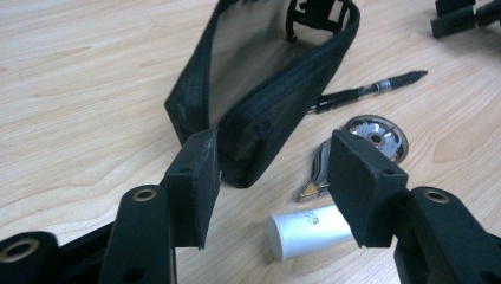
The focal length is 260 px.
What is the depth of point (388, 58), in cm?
28.5
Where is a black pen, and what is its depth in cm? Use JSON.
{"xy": [339, 98], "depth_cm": 22.8}
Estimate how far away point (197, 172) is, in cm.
7.7
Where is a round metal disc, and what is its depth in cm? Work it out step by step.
Position in the image: (372, 127)
Edges: (356, 117), (407, 151)
Apparent span = sqrt((407 - 356)^2 + (151 - 117)^2) = 61 px
Real span ≈ 4.5 cm
Distance from the camera = focal length * real span / apparent span = 260 * 4.5 / 61 = 19.2 cm
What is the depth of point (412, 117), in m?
0.233
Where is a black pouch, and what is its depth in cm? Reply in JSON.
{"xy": [265, 62], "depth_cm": 26.7}
